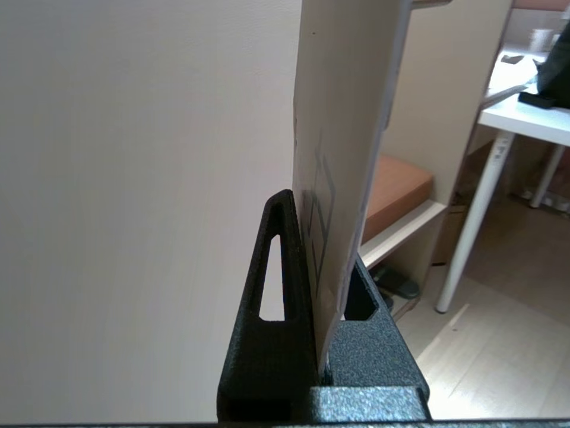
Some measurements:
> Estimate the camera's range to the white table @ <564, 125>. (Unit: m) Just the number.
0.908
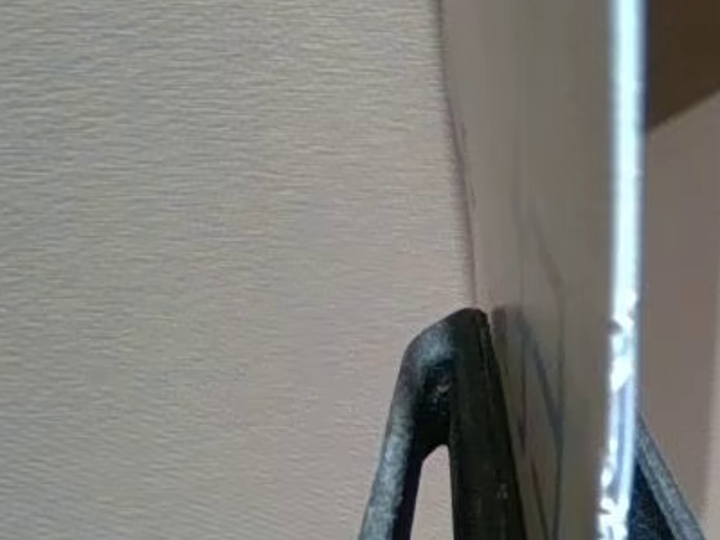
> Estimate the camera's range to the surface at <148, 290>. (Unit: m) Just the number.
0.199
